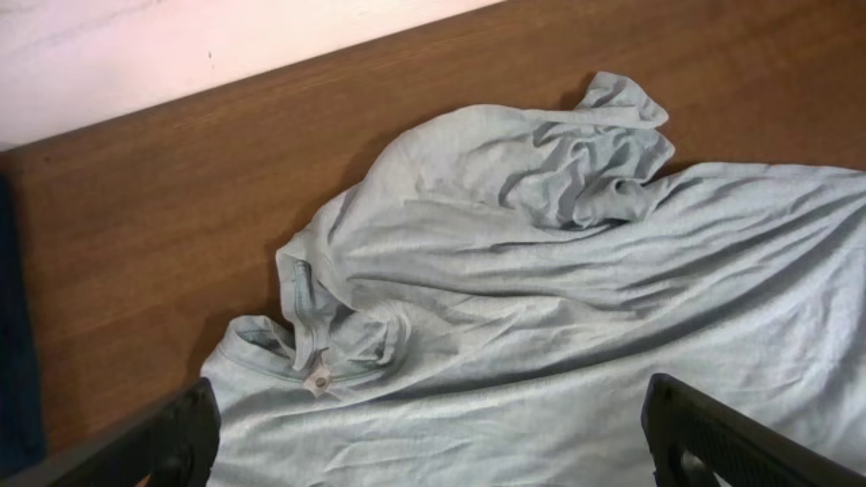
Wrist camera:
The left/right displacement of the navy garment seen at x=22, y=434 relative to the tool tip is 0.254 meters to the left.
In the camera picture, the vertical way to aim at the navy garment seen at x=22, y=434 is down.
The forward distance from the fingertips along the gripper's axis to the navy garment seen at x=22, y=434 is 0.119 meters.
